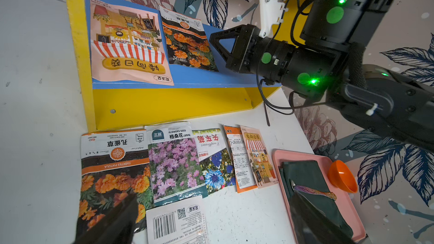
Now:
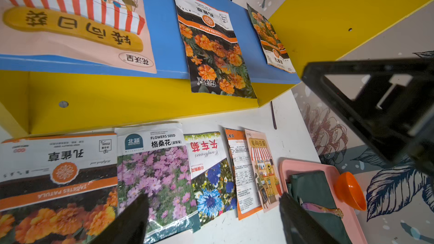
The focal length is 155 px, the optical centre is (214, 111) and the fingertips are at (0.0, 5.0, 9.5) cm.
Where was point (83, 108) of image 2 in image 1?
[125, 113]
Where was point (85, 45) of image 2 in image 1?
[138, 73]
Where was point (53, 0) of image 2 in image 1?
[120, 51]
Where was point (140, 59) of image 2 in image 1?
[164, 78]
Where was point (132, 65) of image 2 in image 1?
[161, 82]
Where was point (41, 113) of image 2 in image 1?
[101, 117]
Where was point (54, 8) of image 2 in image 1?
[122, 56]
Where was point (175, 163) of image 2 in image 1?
[187, 149]
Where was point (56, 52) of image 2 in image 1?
[126, 78]
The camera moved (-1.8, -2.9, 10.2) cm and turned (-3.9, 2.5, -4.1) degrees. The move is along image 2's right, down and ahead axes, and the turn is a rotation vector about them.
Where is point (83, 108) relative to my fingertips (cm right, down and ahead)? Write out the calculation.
In image 1: (125, 113)
Lens distortion: small
Without the rotation = (125, 113) rotated by (3.9, -2.5, 4.1) degrees = (116, 96)
Parallax in x = 116 - 83 = 33 px
Pixels from centre = 116 - 214 = -98 px
Depth = (focal length · move right - pixels from centre · move ahead) / parallax = (155 · (-1.8) - (-98) · 10.2) / 33 = (-279 - (-999.6)) / 33 = 720.6 / 33 = 21.8 cm
Right of the camera = (x - centre x) · depth / focal length = (83 - 214) · 21.8 / 155 = -18.4 cm
Down from the camera = (y - centre y) · depth / focal length = (108 - 111) · 21.8 / 155 = -0.4 cm
From the fingertips = (right, down, depth) - fingertips = (-18.4, -0.4, 21.8) - (0.0, 5.0, 9.5) = (-18.4, -5.4, 12.3) cm
Between the fingers? no
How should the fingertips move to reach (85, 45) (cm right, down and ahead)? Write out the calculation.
In image 1: (138, 73)
Lens distortion: small
Without the rotation = (138, 73) rotated by (3.9, -2.5, 4.1) degrees = (131, 55)
Parallax in x = 131 - 85 = 46 px
Pixels from centre = 131 - 214 = -83 px
Depth = (focal length · move right - pixels from centre · move ahead) / parallax = (155 · (-1.8) - (-83) · 10.2) / 46 = (-279 - (-846.6)) / 46 = 567.6 / 46 = 12.3 cm
Right of the camera ≈ -10.2 cm
Down from the camera ≈ -4.9 cm
From the fingertips = (right, down, depth) - fingertips = (-10.2, -4.9, 12.3) - (0.0, 5.0, 9.5) = (-10.2, -9.9, 2.8) cm
Between the fingers? no
